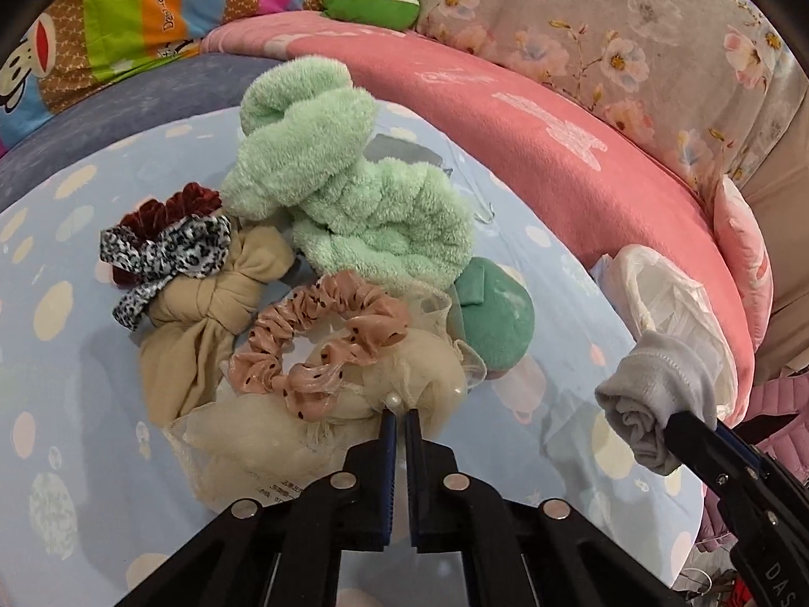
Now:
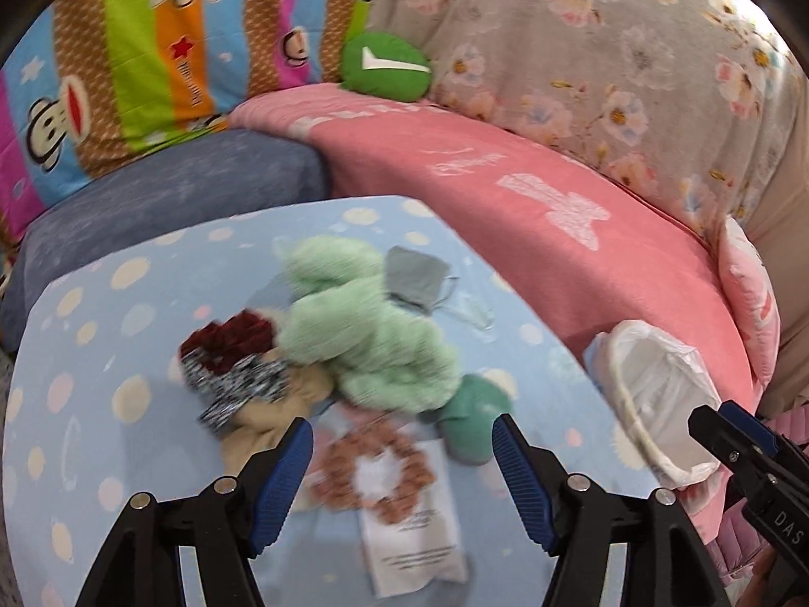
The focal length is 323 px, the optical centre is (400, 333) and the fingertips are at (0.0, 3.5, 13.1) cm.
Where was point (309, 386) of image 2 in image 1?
[259, 255]
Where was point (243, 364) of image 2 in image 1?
[171, 230]
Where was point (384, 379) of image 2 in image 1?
[367, 245]
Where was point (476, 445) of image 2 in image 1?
[495, 343]
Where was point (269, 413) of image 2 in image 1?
[199, 294]
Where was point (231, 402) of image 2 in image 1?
[150, 282]
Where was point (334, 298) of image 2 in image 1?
[301, 108]
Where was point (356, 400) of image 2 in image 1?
[326, 272]
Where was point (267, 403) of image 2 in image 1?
[197, 279]
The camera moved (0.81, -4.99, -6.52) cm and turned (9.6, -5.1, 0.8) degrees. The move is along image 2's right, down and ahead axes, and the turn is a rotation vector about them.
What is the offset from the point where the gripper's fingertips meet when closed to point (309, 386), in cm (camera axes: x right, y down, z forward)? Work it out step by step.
Same point in image 1: (259, 255)
Lens distortion: too large to triangulate
Depth by eye ≈ 21.9 cm
Right of the camera ≈ -6.4 cm
Down from the camera ≈ 3.7 cm
From the fingertips = (right, down, depth) - fingertips = (-6.4, 3.7, 21.9) - (0.0, 3.5, 13.1) = (-6.4, 0.2, 8.8) cm
Between the fingers? no
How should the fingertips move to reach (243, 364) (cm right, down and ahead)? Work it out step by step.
Same point in image 1: (171, 230)
Lens distortion: too large to triangulate
Depth by eye ≈ 20.4 cm
Right of the camera ≈ -10.9 cm
Down from the camera ≈ 2.1 cm
From the fingertips = (right, down, depth) - fingertips = (-10.9, 2.1, 20.4) - (0.0, 3.5, 13.1) = (-10.9, -1.4, 7.3) cm
Between the fingers? no
